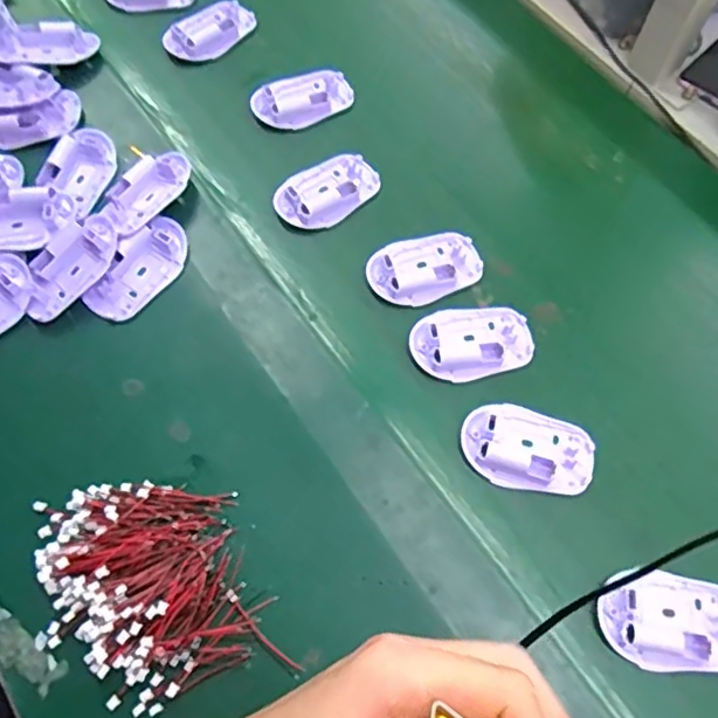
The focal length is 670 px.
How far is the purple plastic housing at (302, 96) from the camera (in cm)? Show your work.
Opposite edges: (252, 113), (353, 90)
Actual size ≈ 9.8 cm
Apparent size = √((353 − 252)² + (113 − 90)²) = 104 px
Distance = focal length × actual size ÷ apparent size = 670 × 9.8 ÷ 104 = 63.1 cm
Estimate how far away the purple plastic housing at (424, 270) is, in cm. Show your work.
Opposite edges: (367, 283), (481, 258)
Actual size ≈ 9.6 cm
Apparent size = √((481 − 367)² + (283 − 258)²) = 117 px
Distance = focal length × actual size ÷ apparent size = 670 × 9.6 ÷ 117 = 55.0 cm
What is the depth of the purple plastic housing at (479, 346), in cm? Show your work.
Opposite edges: (411, 357), (528, 328)
Actual size ≈ 9.5 cm
Apparent size = √((528 − 411)² + (357 − 328)²) = 121 px
Distance = focal length × actual size ÷ apparent size = 670 × 9.5 ÷ 121 = 52.6 cm
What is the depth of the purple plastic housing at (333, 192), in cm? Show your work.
Opposite edges: (279, 218), (375, 170)
Actual size ≈ 9.5 cm
Apparent size = √((375 − 279)² + (218 − 170)²) = 107 px
Distance = focal length × actual size ÷ apparent size = 670 × 9.5 ÷ 107 = 59.5 cm
